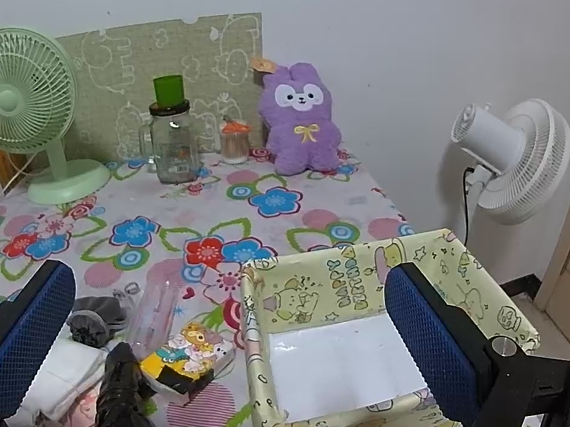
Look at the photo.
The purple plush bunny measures 0.124 m across.
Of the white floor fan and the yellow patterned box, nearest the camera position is the yellow patterned box.
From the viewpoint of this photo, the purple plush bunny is 0.651 m away.
